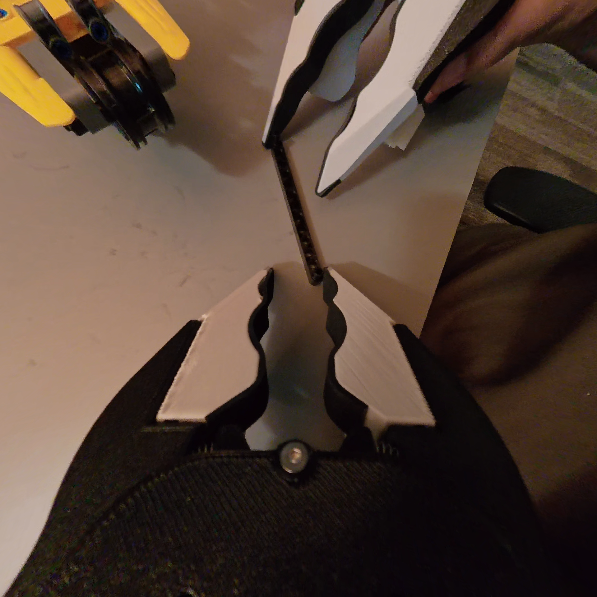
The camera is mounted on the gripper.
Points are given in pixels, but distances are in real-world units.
Q1. Could you work out the distance between the point at <574, 86> and the point at <381, 30>?
A1. 2031 mm.

Q2. Which has the larger distance to the camera, the point at <298, 438> or the point at <589, 244>?
A2. The point at <589, 244>.

Q3. So which is further, the point at <574, 86> or the point at <195, 131>?
A3. The point at <574, 86>.

